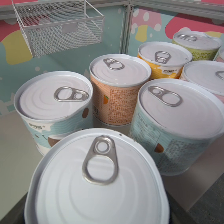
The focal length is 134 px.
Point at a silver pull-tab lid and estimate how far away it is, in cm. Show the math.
Pixel: (96, 197)
Endpoints: (30, 183), (162, 183)
Size in the image = 162 − 30 = 132 px
Actual size ≈ 7.5 cm
Depth = focal length × actual size / size in the image = 134 × 7.5 / 132 = 7.6 cm
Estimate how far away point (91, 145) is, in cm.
9.4
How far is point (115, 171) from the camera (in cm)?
8.1
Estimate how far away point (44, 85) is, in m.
0.145
